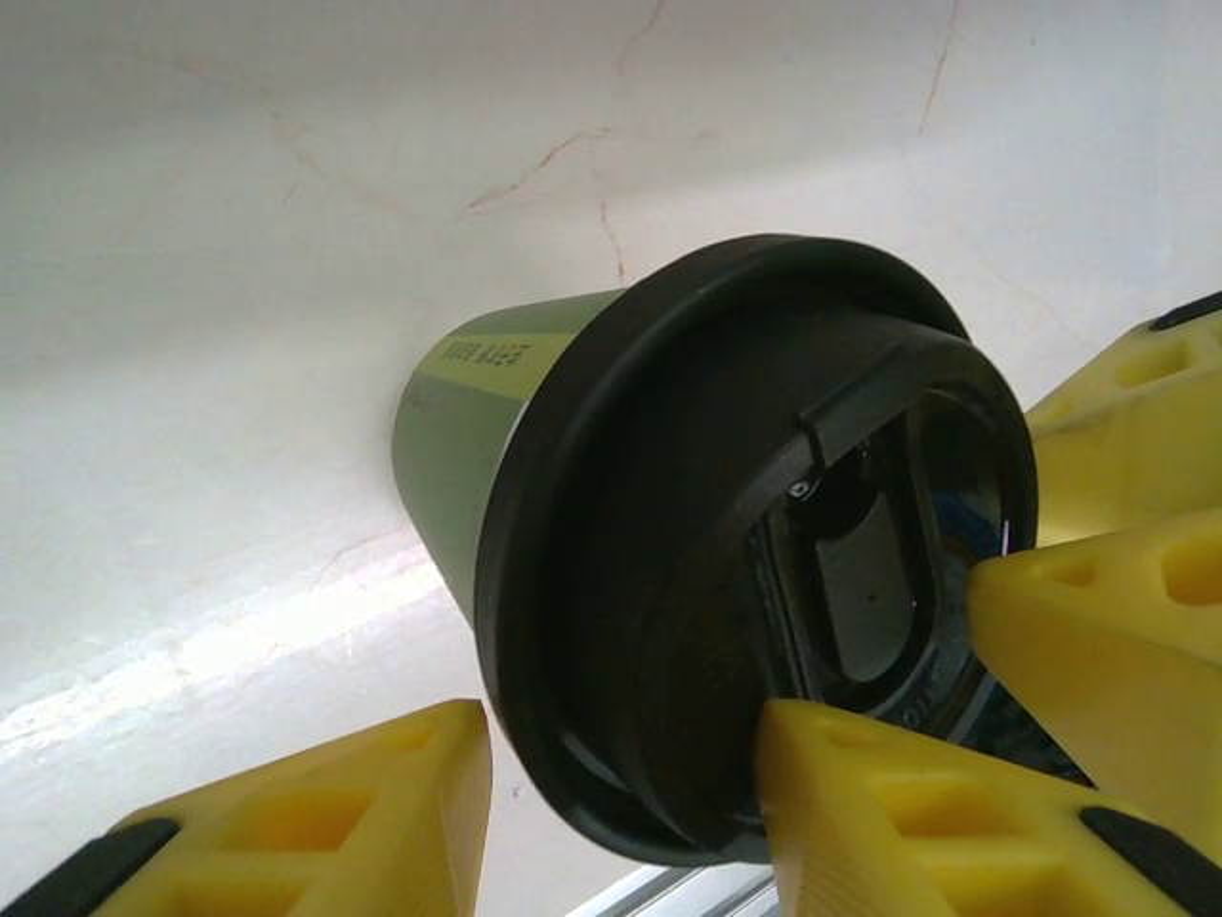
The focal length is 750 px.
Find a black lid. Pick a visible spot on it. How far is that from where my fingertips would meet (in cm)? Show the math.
Where the fingertips would meet: pixel (624, 737), depth ≈ 9.4 cm
Black lid: pixel (757, 478), depth ≈ 7.8 cm
Ahead = object depth − fingertip depth = 7.8 − 9.4 = -1.6 cm
Right of the fingertips ≈ 1.4 cm
Down from the fingertips ≈ -3.3 cm
Total distance = √(ahead² + right² + down²) = √((-1.6)² + 1.4² + (-3.3)²) = 3.9 cm
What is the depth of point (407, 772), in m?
0.072
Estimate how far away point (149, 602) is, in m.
0.162
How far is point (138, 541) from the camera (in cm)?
15.9
